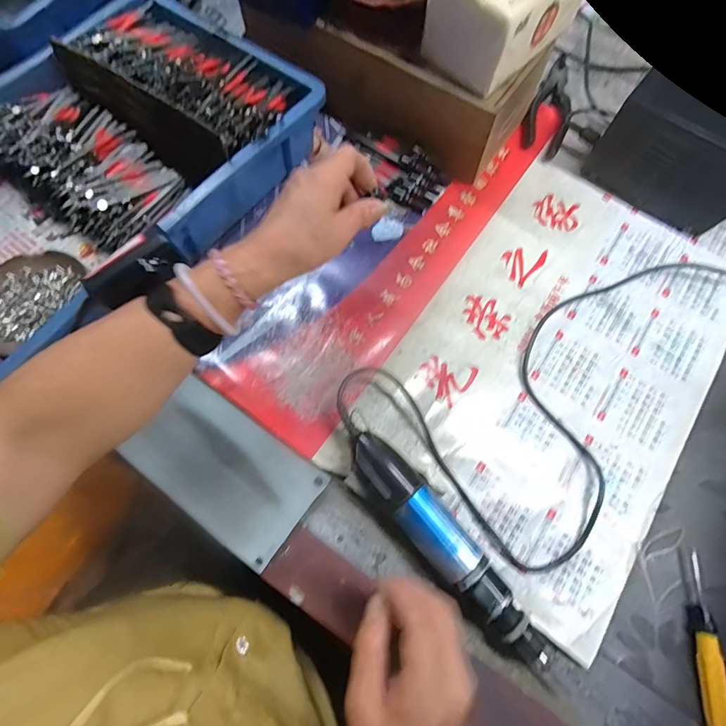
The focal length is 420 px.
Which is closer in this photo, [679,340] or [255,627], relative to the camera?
[255,627]

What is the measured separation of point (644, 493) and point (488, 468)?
14.1 cm

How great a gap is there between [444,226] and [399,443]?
25.6 cm

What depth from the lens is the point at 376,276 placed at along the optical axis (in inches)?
17.94

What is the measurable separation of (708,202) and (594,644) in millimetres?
443

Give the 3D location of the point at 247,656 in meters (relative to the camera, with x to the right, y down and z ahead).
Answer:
(-0.090, 0.229, 0.327)

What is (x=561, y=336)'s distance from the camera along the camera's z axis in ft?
1.42

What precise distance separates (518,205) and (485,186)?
4.5 cm

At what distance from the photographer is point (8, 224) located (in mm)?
466

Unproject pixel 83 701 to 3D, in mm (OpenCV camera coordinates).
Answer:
(-135, 163, 202)

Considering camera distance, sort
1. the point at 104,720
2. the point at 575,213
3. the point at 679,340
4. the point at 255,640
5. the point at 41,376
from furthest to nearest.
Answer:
the point at 575,213, the point at 679,340, the point at 255,640, the point at 41,376, the point at 104,720

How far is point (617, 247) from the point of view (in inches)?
18.47

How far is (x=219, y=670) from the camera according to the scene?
0.29 m

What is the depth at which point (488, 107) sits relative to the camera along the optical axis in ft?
1.34

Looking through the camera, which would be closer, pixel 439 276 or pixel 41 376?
pixel 41 376

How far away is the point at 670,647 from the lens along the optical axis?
0.33m

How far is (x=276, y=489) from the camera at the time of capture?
366 millimetres

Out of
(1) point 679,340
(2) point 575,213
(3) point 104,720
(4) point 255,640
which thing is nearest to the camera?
(3) point 104,720

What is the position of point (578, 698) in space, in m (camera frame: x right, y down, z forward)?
(0.166, 0.259, 0.323)

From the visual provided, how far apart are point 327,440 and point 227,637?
0.17 metres

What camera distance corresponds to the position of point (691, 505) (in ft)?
1.23

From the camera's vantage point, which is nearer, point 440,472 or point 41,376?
point 41,376

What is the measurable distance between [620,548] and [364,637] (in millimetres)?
239
